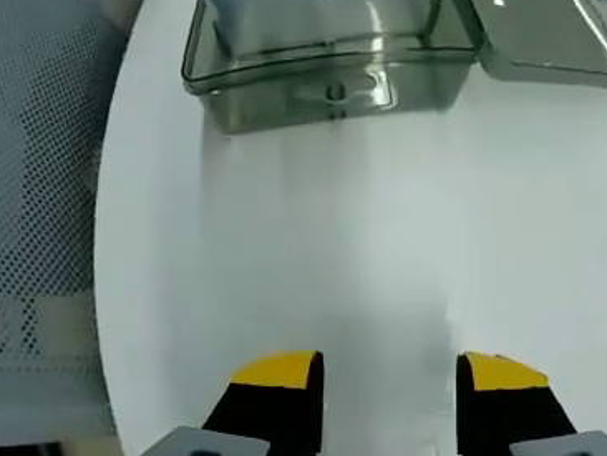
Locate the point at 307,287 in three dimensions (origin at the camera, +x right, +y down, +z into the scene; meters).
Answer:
(0.001, 0.024, 0.140)

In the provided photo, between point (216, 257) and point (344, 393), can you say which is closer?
point (344, 393)

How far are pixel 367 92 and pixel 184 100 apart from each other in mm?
100

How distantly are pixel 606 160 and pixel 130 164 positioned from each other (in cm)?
25.0

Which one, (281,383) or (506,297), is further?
(506,297)

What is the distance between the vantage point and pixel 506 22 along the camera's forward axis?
4.89 inches

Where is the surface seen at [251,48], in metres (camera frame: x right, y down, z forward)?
(-0.032, -0.092, 0.167)

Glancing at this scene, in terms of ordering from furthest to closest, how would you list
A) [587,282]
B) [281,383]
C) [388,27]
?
1. [388,27]
2. [587,282]
3. [281,383]

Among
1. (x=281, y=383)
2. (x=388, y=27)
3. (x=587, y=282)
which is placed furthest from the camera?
(x=388, y=27)

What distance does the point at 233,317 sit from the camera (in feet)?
0.468

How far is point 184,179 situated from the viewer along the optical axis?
161 mm

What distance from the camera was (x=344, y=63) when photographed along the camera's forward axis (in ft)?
0.360

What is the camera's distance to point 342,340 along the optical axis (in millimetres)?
133

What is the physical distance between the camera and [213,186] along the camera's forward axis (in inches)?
6.20

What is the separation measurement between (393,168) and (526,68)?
71mm

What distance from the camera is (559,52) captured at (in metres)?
0.118

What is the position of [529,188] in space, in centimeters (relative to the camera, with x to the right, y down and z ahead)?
(10.0, -1.7, 13.3)

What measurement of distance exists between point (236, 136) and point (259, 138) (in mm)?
12

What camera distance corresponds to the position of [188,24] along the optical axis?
0.616ft

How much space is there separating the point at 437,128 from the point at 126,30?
26.3 cm

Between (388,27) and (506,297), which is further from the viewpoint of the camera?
(388,27)

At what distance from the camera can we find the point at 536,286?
4.86 inches

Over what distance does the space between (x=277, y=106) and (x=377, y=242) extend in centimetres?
6.9
